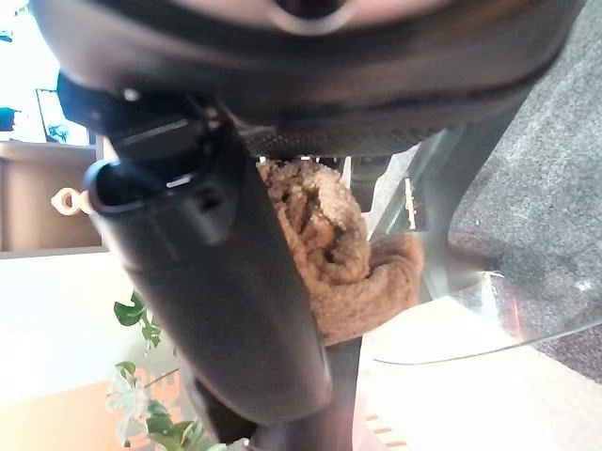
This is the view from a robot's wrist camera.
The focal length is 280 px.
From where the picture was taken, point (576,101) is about 0.46 m away.
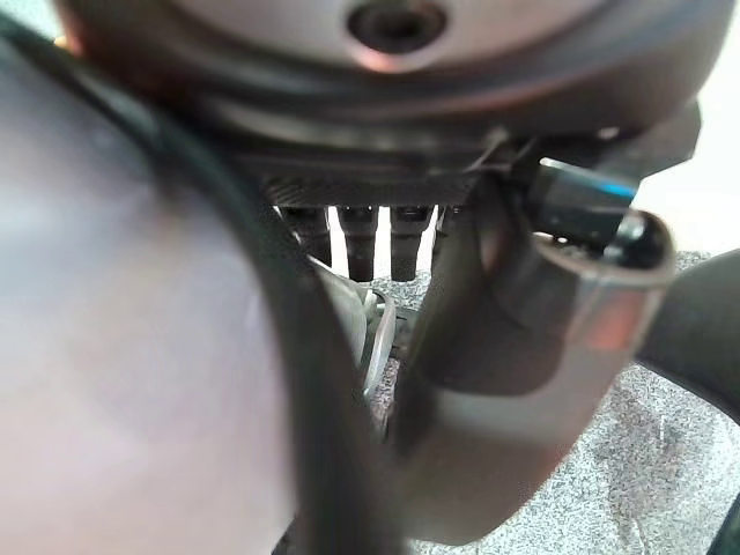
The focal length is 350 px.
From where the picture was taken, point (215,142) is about 0.06 m away.
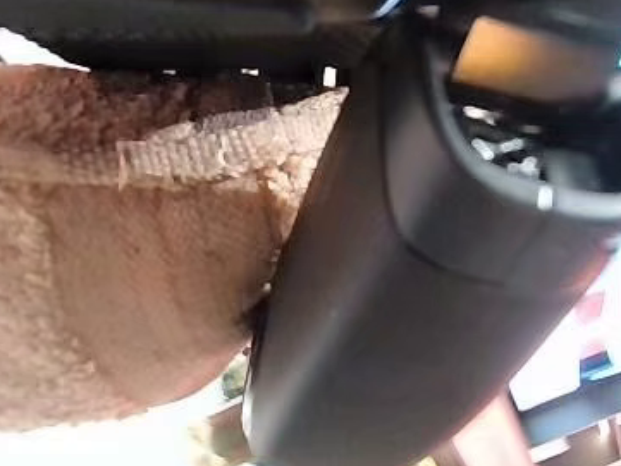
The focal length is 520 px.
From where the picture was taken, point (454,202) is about 0.05 m away.
